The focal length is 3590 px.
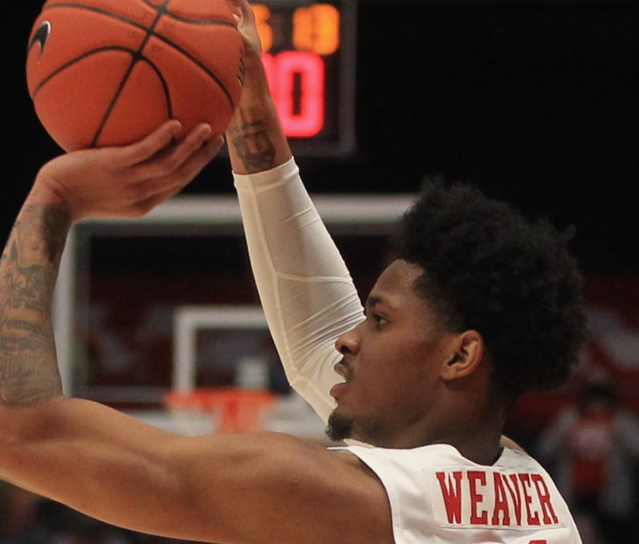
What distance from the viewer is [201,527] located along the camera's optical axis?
15.4 feet

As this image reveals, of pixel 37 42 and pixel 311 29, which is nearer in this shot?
pixel 37 42

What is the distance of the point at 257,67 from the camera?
6011 millimetres

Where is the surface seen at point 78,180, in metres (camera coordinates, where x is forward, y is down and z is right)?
(4.87, -0.12, -0.33)

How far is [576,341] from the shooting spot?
542 centimetres

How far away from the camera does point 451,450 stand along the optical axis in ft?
17.0

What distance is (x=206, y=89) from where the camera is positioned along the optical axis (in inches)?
210

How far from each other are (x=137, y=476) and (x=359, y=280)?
21.3m

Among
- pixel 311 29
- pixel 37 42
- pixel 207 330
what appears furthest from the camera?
pixel 207 330

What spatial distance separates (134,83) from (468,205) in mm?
602

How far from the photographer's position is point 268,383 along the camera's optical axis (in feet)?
61.4

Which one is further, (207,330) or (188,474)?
(207,330)

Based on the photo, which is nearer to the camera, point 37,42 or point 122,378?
point 37,42

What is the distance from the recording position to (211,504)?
4.69 m

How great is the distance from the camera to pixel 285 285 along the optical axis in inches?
246

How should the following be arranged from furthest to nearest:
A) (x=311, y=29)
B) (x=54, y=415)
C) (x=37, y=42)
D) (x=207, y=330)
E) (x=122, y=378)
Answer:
(x=122, y=378), (x=207, y=330), (x=311, y=29), (x=37, y=42), (x=54, y=415)

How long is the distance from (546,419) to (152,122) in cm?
1973

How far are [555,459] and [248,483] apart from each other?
54.9 ft

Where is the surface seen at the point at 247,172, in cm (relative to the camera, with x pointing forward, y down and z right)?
(622, -17, -13)

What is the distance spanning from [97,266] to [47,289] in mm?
27363

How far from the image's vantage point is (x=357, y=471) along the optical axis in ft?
16.1

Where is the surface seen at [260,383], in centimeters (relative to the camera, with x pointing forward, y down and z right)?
(1846, 57, -30)

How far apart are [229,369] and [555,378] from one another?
14.6 meters
